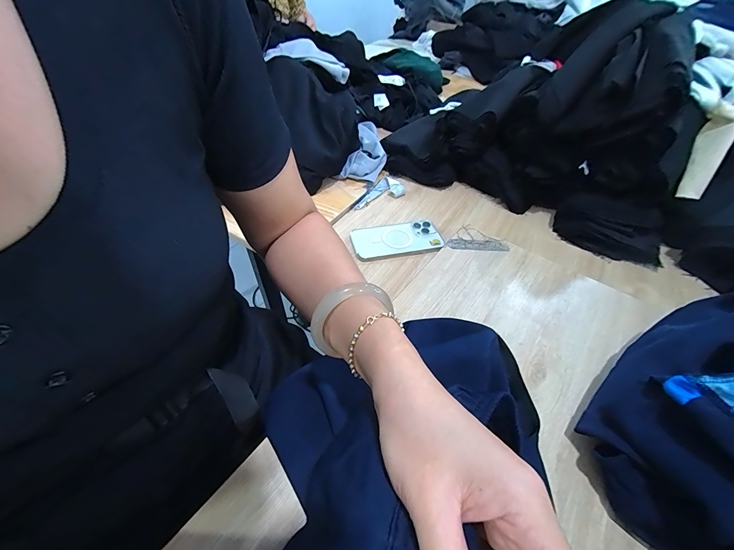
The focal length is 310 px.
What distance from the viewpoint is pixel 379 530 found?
0.481 ft

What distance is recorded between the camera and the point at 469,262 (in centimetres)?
48.7

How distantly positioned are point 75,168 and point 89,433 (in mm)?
188

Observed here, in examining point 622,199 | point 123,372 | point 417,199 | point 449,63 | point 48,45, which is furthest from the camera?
point 449,63

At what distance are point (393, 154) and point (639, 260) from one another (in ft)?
1.71

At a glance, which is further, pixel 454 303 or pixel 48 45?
pixel 454 303

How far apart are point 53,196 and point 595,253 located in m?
0.71

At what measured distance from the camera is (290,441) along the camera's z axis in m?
0.30

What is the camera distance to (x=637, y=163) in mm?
499

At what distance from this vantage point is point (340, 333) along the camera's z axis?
0.23m

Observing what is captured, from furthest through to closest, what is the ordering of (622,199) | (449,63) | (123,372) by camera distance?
(449,63) > (622,199) > (123,372)

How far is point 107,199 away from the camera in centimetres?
15.5

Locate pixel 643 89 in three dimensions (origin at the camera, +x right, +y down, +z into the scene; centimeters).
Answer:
(39.9, -26.8, 44.8)

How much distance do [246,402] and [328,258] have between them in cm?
14.6

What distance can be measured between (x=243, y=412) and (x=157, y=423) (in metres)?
0.07

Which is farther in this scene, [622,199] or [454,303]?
[622,199]

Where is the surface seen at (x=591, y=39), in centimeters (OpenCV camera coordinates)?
(44.2, -46.4, 61.1)

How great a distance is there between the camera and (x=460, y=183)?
723 millimetres

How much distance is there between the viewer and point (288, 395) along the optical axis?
323 millimetres

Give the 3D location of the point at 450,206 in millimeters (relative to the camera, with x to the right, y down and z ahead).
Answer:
(177, -145, 661)

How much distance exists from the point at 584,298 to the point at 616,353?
83 mm

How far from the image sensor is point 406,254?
54.8 centimetres

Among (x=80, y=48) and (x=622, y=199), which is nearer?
(x=80, y=48)
